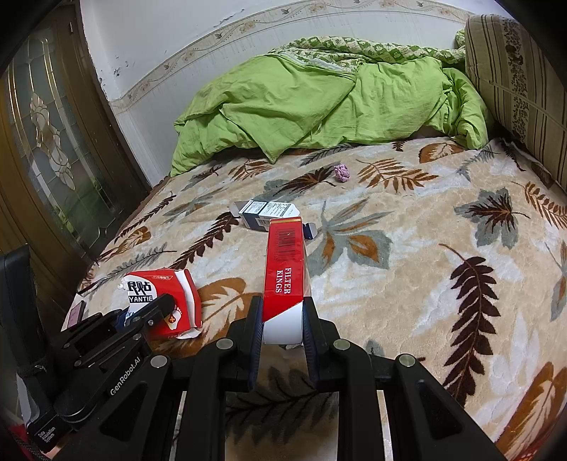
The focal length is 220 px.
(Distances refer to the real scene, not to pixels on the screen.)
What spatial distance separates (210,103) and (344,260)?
1.944 feet

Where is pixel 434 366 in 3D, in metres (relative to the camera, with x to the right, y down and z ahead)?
(0.123, 0.097, 0.119)

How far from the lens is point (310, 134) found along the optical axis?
0.525 m

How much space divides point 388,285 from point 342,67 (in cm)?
60.7

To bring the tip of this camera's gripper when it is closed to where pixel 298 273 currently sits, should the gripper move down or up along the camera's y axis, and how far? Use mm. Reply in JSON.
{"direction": "up", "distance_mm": 20}

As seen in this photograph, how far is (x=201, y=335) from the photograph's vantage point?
0.697 ft

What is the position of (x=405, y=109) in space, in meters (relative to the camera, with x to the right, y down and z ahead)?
(0.323, -0.346, 0.409)

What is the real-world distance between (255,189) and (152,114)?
933mm

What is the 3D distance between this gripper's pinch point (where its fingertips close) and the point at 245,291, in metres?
0.128

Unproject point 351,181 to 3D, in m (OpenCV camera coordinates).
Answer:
(0.129, -0.114, 0.366)

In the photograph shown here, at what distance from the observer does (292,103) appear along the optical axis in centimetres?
47.9

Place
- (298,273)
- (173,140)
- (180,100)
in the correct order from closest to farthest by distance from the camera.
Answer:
(298,273)
(180,100)
(173,140)

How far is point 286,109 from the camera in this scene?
0.476m

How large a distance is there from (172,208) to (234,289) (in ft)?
1.260

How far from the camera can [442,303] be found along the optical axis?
0.512ft

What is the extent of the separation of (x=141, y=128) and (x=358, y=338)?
132.3 cm

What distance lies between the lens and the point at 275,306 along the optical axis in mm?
115

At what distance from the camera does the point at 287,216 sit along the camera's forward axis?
0.290 metres

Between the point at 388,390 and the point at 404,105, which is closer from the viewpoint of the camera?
the point at 388,390

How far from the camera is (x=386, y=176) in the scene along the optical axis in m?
0.347

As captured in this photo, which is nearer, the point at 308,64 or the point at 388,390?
the point at 388,390

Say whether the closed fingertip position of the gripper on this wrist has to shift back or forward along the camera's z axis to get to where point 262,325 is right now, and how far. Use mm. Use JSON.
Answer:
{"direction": "back", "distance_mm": 22}

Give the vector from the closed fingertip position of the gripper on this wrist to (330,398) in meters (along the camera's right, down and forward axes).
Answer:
(0.038, 0.081, 0.004)

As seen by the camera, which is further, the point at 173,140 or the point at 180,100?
the point at 173,140

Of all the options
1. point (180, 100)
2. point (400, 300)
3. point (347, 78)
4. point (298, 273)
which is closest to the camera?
point (298, 273)

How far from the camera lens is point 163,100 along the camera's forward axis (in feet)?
2.600

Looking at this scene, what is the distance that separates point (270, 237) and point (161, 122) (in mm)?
1139
